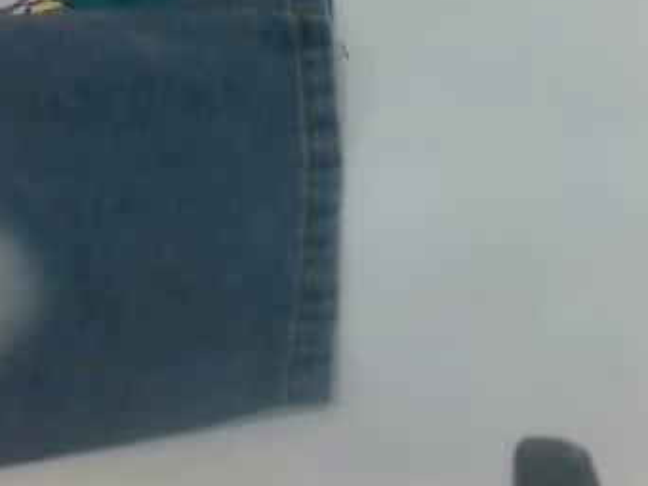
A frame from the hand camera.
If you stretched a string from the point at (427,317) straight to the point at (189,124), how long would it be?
13.7 centimeters

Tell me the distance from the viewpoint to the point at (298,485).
42.7 centimeters

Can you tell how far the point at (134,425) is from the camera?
44.4 centimeters

